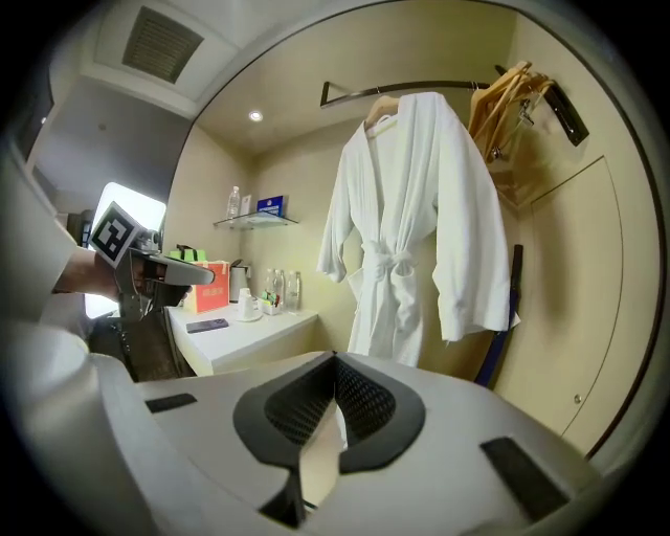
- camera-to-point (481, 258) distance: 216 mm
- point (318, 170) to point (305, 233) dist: 385 mm
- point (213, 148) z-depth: 776 mm
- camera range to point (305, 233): 864 mm
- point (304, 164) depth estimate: 870 mm
